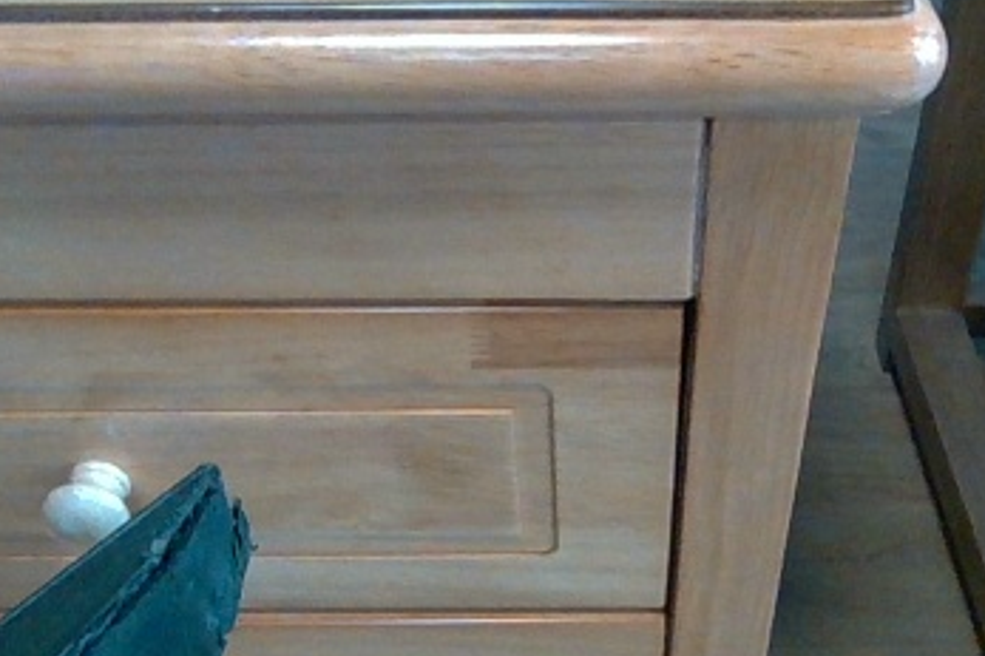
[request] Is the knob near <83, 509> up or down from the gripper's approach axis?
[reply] Down.
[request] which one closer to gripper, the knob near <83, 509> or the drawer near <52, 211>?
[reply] The drawer.
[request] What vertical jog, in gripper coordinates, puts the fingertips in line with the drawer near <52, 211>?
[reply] 69 mm down.
